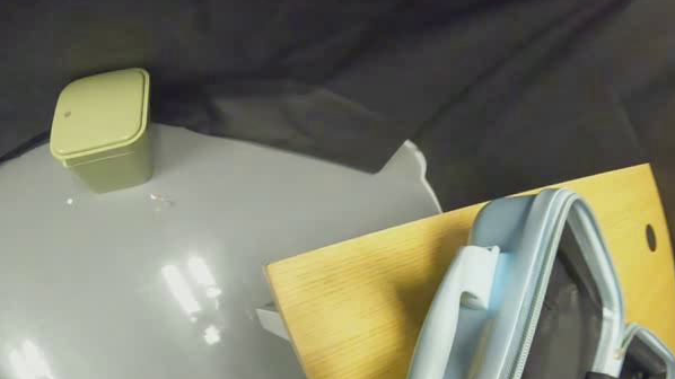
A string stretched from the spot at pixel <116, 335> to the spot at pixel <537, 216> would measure 959 millimeters.
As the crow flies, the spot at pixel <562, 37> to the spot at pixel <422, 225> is 691 millimeters.
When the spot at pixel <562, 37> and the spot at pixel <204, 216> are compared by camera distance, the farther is the spot at pixel <204, 216>.
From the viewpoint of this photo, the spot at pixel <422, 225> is 266 millimeters away.
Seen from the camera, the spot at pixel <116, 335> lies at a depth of 730 millimeters.
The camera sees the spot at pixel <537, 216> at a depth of 176 millimeters.
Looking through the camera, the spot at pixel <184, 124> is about 935 millimeters away.
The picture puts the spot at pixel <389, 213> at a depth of 1162 millimeters.
